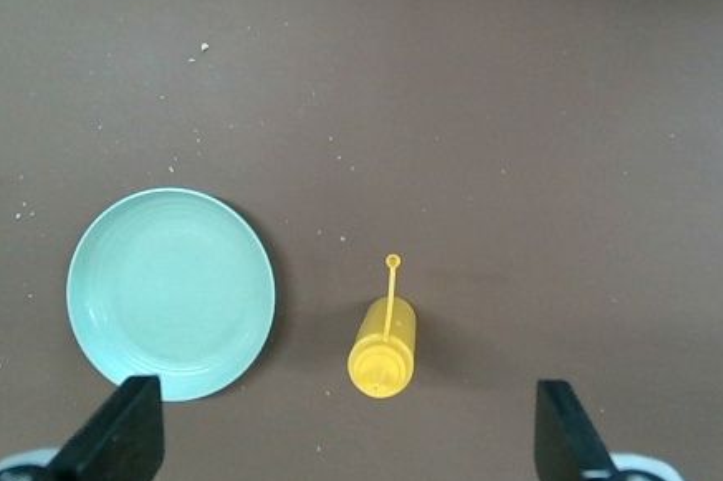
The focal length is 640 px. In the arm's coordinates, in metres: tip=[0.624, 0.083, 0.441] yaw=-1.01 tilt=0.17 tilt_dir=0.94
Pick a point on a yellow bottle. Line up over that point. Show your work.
Yellow bottle: at (381, 364)
Where the gripper would land: (413, 243)
Error right in the picture ≈ -0.019 m
Error up in the picture ≈ -0.073 m
Picture right, in the arm's axes = (cos(yaw), sin(yaw)) = (cos(-1.01), sin(-1.01)) = (0.532, -0.847)
Picture up, in the arm's axes = (-sin(yaw), cos(yaw)) = (0.847, 0.532)
Move = error right · picture right + error up · picture up = -0.019 · (0.532, -0.847) + (-0.073) · (0.847, 0.532) = (-0.072, -0.023) m
New position = tip + move = (0.624, 0.083) + (-0.072, -0.023) = (0.552, 0.060) m
Distance to move = √((-0.072)² + (-0.023)²) = 0.076 m
Lined up before moving (within 0.02 m)? 0.076 ≥ 0.02, so no
